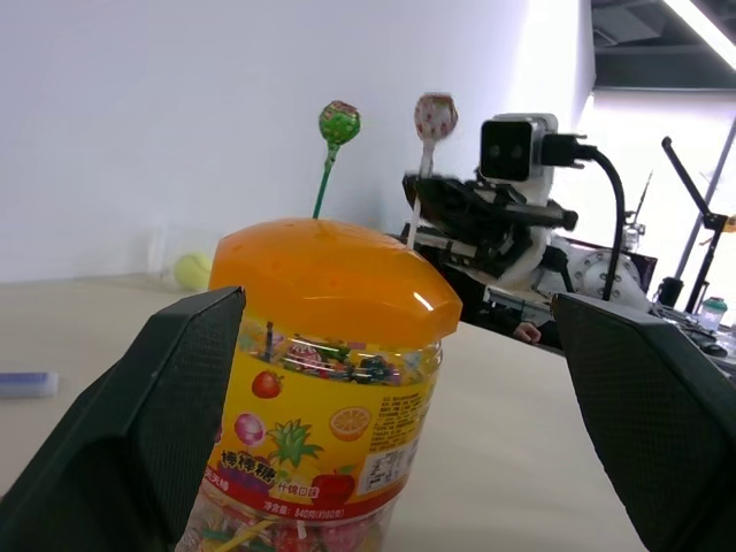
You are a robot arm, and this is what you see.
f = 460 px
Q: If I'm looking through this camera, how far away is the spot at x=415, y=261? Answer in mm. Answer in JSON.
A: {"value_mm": 227}
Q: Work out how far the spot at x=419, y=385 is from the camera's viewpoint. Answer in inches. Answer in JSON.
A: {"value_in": 8.5}
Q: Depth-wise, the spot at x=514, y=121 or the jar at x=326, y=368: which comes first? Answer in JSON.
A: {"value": "jar at x=326, y=368"}
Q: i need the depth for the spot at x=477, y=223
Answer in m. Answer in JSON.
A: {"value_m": 0.310}
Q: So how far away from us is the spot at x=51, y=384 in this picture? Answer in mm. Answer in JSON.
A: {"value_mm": 384}
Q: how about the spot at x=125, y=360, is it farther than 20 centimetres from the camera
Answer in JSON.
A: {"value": false}
